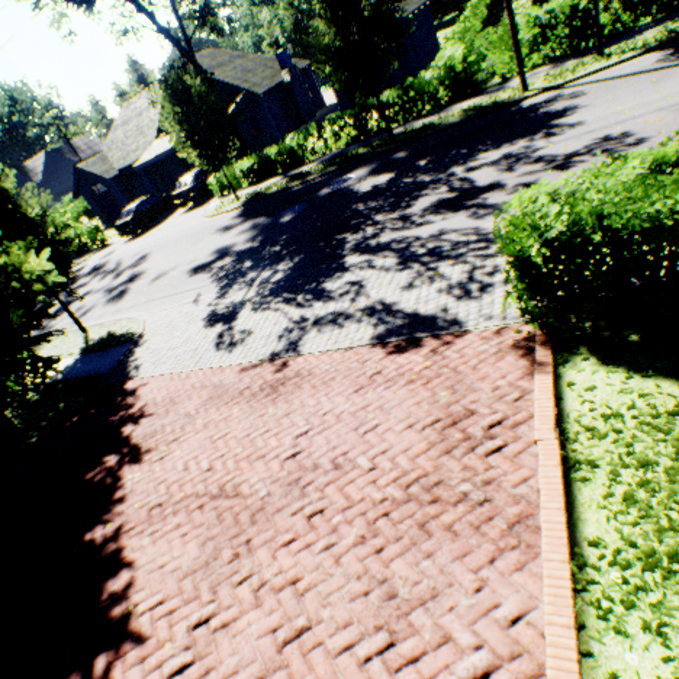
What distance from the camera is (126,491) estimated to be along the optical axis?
6.69m

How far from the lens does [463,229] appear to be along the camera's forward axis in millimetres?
10071

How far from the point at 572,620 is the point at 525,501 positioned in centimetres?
112

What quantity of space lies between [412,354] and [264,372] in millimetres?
2847

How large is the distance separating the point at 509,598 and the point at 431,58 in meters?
36.3

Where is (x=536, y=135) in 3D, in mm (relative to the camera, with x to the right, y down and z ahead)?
(5105, -5378, 12885)

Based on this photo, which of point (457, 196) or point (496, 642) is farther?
point (457, 196)

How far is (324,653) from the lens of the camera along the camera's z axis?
12.1 ft

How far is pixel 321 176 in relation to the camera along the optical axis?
19496mm

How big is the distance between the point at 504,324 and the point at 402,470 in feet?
9.91

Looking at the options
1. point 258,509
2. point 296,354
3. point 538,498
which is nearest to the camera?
point 538,498

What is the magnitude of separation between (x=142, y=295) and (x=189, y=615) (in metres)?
14.1

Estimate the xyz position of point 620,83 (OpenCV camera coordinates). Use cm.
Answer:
(753, -696, 1352)

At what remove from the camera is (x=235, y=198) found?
73.5 feet

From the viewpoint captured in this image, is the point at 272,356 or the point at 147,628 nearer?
the point at 147,628

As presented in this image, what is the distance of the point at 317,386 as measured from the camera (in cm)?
745

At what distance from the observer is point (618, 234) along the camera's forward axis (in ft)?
17.4

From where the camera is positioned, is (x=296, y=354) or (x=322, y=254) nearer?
(x=296, y=354)

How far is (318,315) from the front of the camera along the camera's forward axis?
9.51 m

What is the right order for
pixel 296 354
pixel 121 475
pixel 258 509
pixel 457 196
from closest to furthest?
1. pixel 258 509
2. pixel 121 475
3. pixel 296 354
4. pixel 457 196

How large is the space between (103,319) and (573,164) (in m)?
14.9

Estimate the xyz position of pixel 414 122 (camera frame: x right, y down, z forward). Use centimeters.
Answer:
(303, -910, 1995)

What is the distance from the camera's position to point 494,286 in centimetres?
787
